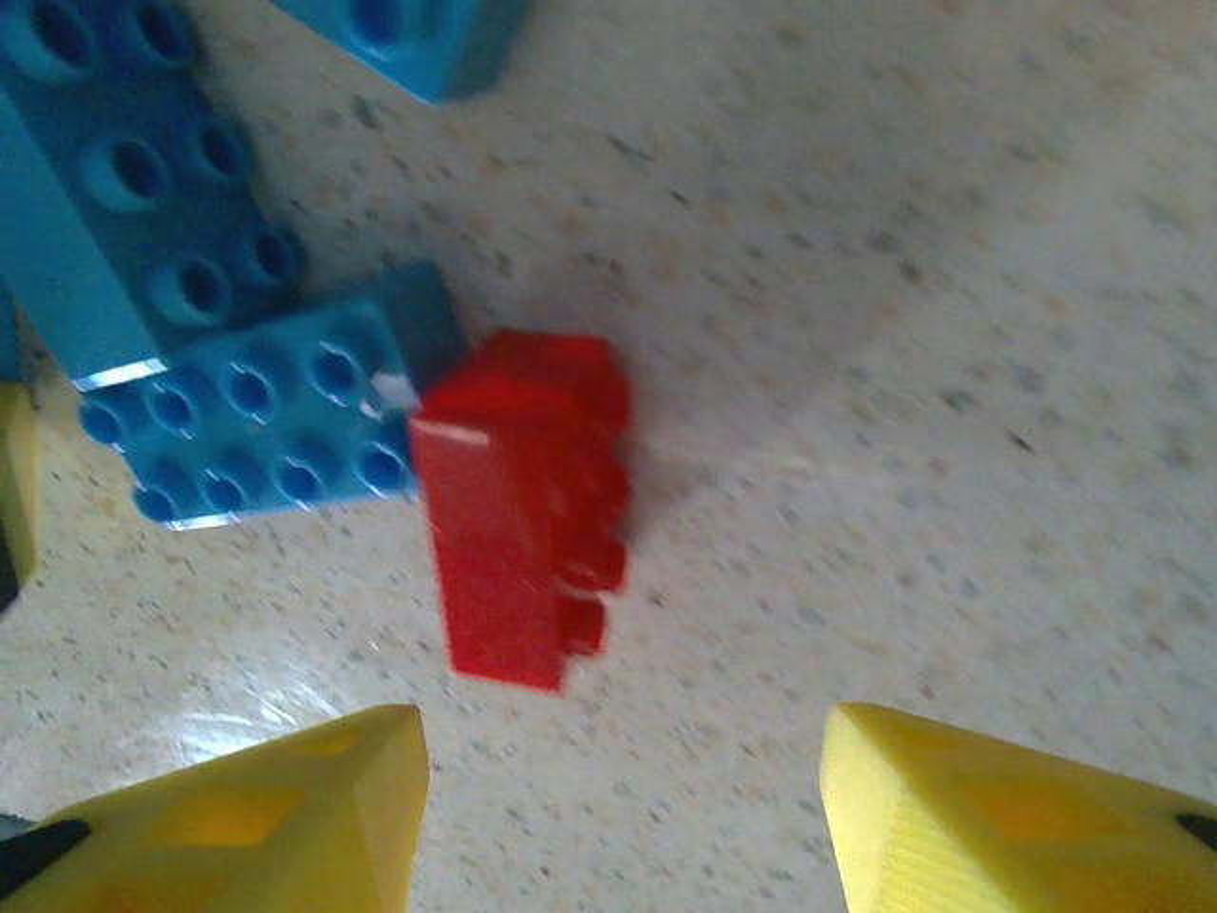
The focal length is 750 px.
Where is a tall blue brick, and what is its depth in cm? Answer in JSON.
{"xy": [445, 48], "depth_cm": 8.4}
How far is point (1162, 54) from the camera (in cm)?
8.5
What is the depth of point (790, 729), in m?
0.153
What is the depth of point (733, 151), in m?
0.100
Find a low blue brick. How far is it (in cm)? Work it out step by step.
Position in the image: (280, 413)
Edges: (253, 328), (319, 504)
Size in pixels = √((319 − 253)² + (504 − 328)²) = 188 px
Real size ≈ 2.9 cm
Distance = focal length × real size ÷ size in pixels = 750 × 2.9 ÷ 188 = 11.6 cm
